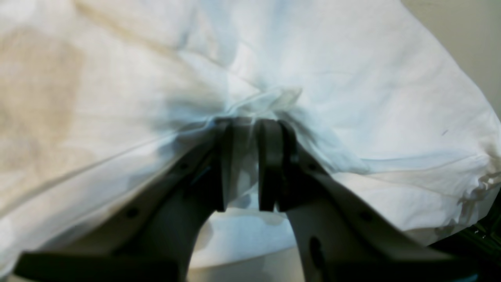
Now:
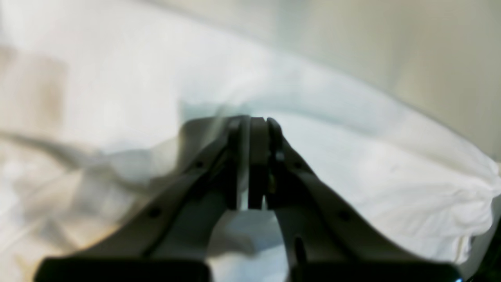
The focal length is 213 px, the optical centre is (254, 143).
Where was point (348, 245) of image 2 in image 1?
on the gripper
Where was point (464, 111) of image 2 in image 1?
out of view
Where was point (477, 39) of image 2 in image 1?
out of view
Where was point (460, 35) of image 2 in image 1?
out of view
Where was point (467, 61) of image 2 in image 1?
out of view
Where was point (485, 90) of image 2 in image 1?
out of view
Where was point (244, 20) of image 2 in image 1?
out of view
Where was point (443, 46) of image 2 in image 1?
out of view
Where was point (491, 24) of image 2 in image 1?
out of view
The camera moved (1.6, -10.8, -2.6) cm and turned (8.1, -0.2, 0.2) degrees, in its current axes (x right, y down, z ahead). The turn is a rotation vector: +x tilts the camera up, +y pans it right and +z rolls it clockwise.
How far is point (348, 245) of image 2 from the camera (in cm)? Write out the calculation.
Match in image 1: it moves with the camera, so can't triangulate
Depth ≈ 5.2 cm
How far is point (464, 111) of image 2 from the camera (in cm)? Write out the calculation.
Match in image 1: out of view, so can't triangulate
Depth ≈ 21.6 cm
